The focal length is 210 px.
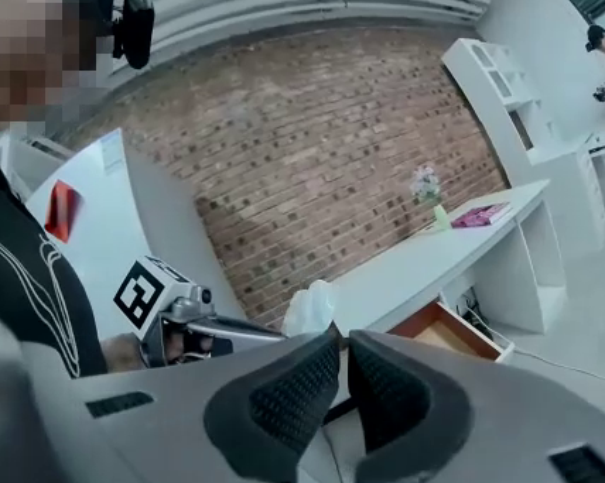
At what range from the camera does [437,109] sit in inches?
50.28

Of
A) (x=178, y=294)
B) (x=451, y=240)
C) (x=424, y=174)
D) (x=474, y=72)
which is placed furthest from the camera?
(x=474, y=72)

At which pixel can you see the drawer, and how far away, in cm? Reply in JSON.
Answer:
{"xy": [455, 329], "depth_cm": 59.4}

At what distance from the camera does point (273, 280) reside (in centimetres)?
117.2

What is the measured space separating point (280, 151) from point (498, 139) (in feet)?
5.700

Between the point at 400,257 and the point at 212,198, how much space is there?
1.045 m

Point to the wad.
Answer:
(308, 307)

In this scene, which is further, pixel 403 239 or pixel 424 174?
pixel 403 239

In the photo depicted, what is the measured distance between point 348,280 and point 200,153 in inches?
43.35

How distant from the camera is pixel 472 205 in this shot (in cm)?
105.0

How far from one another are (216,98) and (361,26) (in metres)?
1.398

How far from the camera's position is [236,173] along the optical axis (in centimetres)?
117.2

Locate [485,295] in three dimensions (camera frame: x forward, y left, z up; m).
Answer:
(1.033, -1.137, -0.379)

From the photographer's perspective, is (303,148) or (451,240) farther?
(303,148)

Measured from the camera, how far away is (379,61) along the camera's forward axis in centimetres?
125.5

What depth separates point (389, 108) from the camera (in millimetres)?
1244

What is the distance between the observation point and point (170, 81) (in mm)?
1154

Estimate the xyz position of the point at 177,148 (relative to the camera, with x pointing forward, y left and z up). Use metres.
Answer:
(1.152, 0.767, 0.531)

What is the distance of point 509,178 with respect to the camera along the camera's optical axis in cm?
122.3
